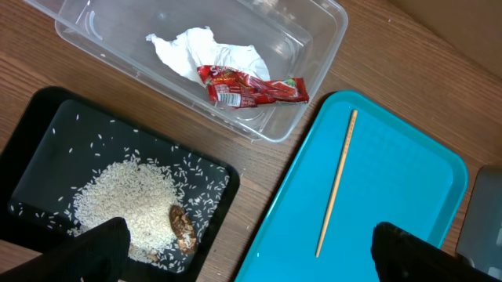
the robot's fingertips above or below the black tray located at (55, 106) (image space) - Below.
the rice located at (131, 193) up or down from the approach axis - Down.
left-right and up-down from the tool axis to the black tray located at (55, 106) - Left: 256 mm / down: 32 mm.
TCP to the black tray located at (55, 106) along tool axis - 244 mm.
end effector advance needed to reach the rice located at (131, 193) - 209 mm.
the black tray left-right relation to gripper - Left.
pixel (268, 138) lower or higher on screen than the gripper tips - Higher.
